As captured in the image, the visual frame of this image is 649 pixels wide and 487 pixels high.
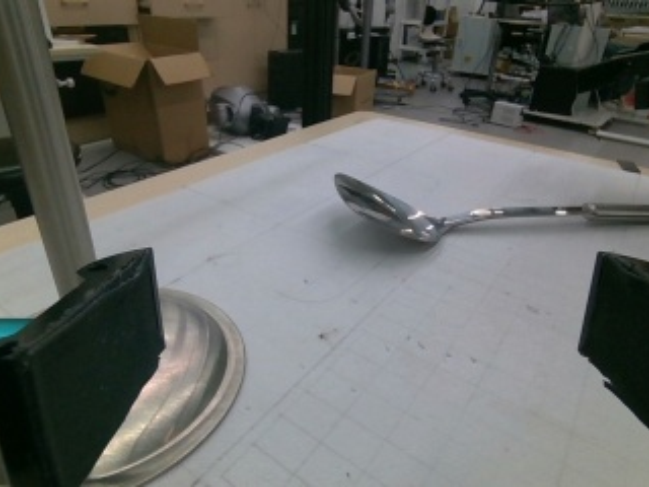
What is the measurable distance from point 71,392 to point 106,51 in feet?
7.968

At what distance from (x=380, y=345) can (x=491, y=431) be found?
0.075m

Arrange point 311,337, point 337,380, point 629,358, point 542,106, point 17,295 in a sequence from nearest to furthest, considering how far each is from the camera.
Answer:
1. point 629,358
2. point 337,380
3. point 311,337
4. point 17,295
5. point 542,106

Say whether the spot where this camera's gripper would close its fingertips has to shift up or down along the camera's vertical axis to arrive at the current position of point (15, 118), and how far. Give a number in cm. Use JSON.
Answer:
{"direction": "up", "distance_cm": 5.4}

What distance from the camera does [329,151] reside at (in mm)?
570

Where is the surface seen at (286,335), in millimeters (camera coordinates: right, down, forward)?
(-23, 56, 266)

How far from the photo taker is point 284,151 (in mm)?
562

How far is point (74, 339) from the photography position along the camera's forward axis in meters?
0.063

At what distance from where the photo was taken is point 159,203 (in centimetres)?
41.3

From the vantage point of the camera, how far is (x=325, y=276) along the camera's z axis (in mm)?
323

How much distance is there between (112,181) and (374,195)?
77.51 inches

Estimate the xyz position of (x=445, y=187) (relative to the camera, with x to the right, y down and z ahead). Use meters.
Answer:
(0.133, -0.061, 0.484)

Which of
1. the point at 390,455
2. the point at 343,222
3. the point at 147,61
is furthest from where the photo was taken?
the point at 147,61

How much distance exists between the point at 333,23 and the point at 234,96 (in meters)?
1.195

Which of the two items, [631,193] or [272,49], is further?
[272,49]

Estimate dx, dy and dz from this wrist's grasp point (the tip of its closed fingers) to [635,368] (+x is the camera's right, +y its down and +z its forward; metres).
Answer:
(0.044, 0.014, -0.037)

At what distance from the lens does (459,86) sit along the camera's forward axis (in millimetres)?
4143

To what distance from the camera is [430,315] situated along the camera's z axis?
0.289 m

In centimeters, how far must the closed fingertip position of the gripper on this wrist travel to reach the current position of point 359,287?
20.1

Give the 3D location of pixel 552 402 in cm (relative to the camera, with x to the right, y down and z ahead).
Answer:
(12.1, 8.4, 23.1)

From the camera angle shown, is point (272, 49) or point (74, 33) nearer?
point (74, 33)

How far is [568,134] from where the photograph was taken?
2.952 metres

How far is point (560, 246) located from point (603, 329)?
1.082ft

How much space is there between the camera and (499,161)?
1.870 feet

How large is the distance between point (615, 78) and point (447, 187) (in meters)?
0.188

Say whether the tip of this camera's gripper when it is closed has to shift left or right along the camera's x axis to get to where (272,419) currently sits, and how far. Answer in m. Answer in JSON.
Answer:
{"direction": "left", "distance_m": 0.035}
